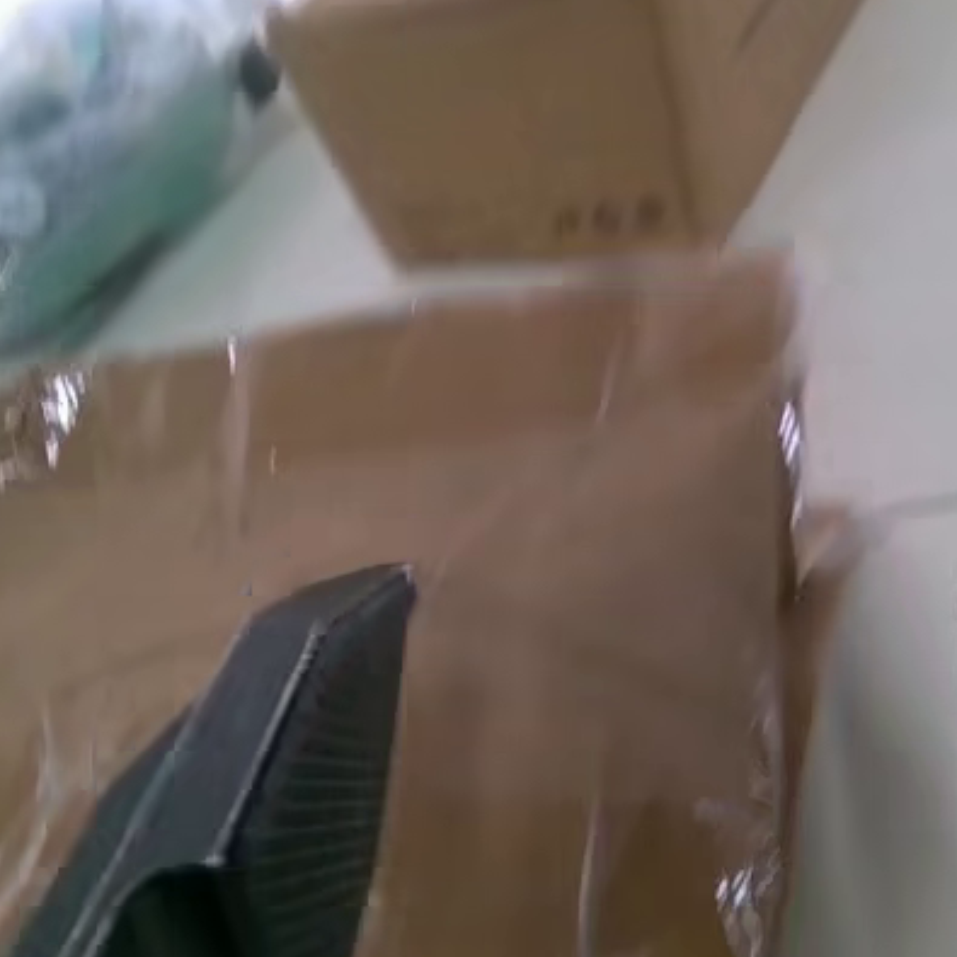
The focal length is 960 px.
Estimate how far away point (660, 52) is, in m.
0.235
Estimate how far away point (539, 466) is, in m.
0.134
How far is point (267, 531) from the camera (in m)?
0.151
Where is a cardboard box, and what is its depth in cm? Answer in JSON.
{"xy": [541, 86], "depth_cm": 24.5}
